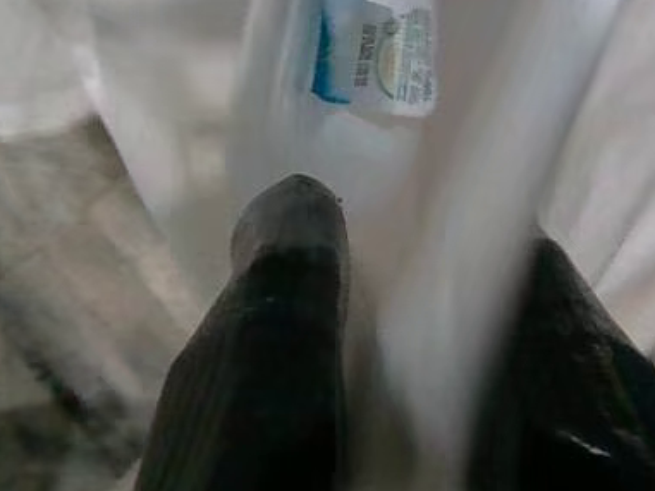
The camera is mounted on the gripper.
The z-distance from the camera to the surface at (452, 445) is 0.067 m.
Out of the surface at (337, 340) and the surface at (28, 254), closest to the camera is the surface at (337, 340).
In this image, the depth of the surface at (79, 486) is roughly 0.720 m.
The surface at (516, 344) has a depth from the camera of 0.063 m.
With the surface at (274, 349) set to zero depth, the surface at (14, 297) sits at 0.713 m.
